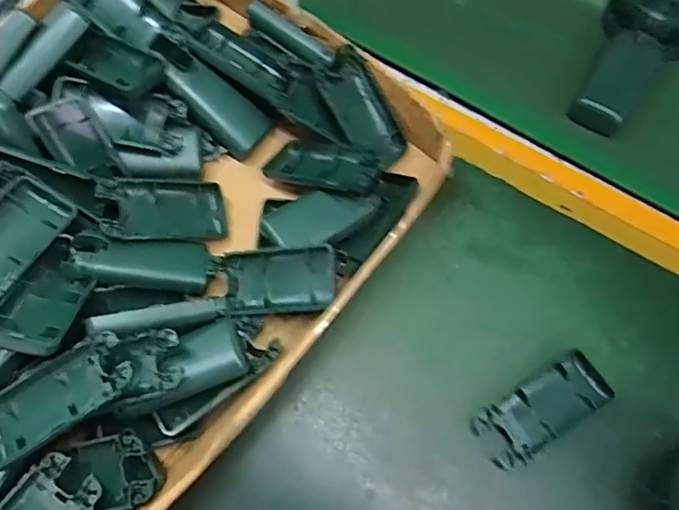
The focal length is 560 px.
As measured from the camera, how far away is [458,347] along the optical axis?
406 mm

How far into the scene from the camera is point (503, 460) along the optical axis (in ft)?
1.21

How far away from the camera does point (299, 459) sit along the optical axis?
380mm

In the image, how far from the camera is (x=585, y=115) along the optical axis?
48.9 cm

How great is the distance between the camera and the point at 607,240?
43.1 centimetres

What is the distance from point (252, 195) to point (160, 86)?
0.355 feet

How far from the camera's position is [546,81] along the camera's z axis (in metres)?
0.56

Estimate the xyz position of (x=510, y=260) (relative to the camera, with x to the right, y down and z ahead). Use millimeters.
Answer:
(130, 4, 429)

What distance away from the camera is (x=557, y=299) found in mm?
409

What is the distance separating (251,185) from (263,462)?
21.5cm

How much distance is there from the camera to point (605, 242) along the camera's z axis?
1.409 feet

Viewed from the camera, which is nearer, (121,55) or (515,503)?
(515,503)

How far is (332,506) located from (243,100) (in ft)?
1.04

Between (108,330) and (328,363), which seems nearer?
(108,330)

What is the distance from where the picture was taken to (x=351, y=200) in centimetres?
43.1

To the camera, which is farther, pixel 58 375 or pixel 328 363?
pixel 328 363

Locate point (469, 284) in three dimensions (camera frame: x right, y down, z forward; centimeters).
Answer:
(9.8, 2.2, 42.4)

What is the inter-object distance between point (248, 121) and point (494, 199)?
208mm

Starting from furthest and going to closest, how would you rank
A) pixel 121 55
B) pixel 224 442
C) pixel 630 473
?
pixel 121 55
pixel 630 473
pixel 224 442

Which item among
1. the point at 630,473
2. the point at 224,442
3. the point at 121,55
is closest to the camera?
the point at 224,442

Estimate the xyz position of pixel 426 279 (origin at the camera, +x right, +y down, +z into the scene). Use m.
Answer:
(0.066, 0.019, 0.431)

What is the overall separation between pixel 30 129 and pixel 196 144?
0.12 m

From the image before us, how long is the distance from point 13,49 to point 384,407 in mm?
374
